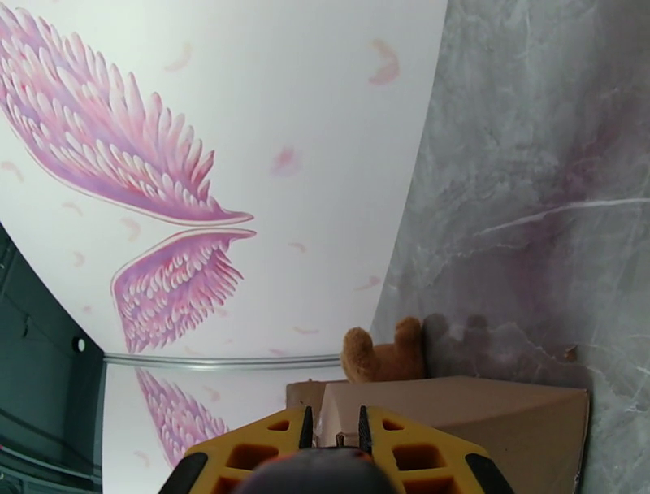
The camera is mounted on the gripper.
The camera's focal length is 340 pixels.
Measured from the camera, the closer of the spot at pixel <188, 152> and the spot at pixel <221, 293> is the spot at pixel <188, 152>.
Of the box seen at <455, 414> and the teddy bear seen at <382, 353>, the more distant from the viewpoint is the teddy bear.
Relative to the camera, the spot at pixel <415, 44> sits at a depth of 37.1 cm.
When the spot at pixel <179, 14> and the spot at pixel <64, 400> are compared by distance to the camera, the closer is the spot at pixel <179, 14>.
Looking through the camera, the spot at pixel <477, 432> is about 15.7 cm away.
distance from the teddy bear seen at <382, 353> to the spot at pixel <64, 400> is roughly 419.5 cm
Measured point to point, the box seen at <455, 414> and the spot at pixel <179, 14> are 48.0 cm apart.
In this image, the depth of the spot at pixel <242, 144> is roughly 47.5 cm.
